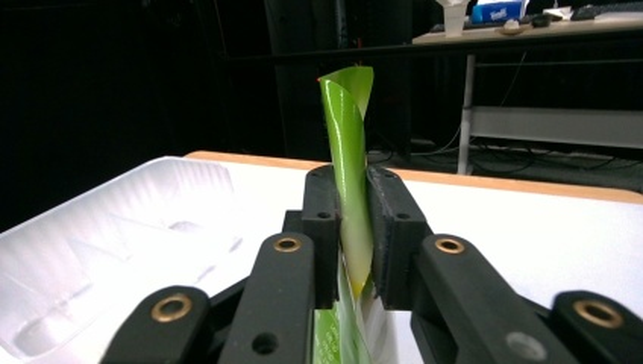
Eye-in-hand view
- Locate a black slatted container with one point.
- This image doesn't seem to have a black slatted container in it.
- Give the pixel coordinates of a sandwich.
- This photo doesn't show any sandwich.
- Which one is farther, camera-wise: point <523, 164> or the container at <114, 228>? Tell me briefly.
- Point <523, 164> lies farther out.
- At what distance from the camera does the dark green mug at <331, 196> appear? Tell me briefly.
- This image doesn't seem to have a dark green mug in it.
